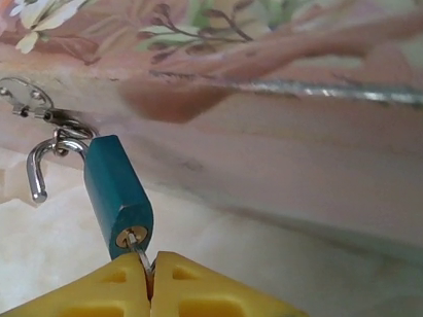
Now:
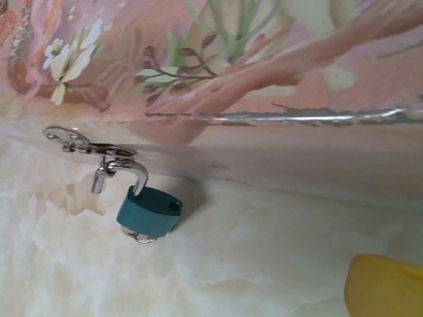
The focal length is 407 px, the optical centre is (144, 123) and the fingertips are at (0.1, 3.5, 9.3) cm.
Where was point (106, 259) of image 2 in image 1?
[32, 257]
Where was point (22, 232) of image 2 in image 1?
out of view
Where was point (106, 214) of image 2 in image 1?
[40, 206]
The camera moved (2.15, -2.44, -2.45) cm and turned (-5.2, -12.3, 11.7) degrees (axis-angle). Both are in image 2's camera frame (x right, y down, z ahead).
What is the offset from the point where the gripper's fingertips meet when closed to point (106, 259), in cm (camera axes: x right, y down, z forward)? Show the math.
Same point in image 1: (32, 257)
Lens distortion: small
Without the rotation = (32, 257) rotated by (5.2, 12.3, -11.7) degrees = (147, 224)
Disparity in x = 147 − 106 = 41 px
Pixels from centre = 147 − 144 = 3 px
Depth = (focal length × move right − pixels from centre × move ahead) ÷ disparity = (407 × 2.15 − 3 × (-2.45)) ÷ 41 = (875.05 − (-7.35)) ÷ 41 = 882.4 ÷ 41 = 21.5 cm
Right of the camera = (x − centre x) × depth ÷ focal length = (106 − 144) × 21.5 ÷ 407 = -2.0 cm
Down from the camera = (y − centre y) × depth ÷ focal length = (259 − 123) × 21.5 ÷ 407 = 7.2 cm
From the fingertips = (right, down, depth) − fingertips = (-2.0, 7.2, 21.5) − (0.1, 3.5, 9.3) = (-2.1, 3.7, 12.2) cm
Between the fingers? no
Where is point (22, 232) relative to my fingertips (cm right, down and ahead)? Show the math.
Same point in image 1: out of view, so can't triangulate
Depth ≈ 28.5 cm
Right of the camera = (x − centre x) × depth ÷ focal length = (22 − 144) × 28.5 ÷ 407 = -8.5 cm
Down from the camera = (y − centre y) × depth ÷ focal length = (232 − 123) × 28.5 ÷ 407 = 7.6 cm
From the fingertips = (right, down, depth) − fingertips = (-8.5, 7.6, 28.5) − (0.1, 3.5, 9.3) = (-8.6, 4.1, 19.2) cm
Between the fingers? no
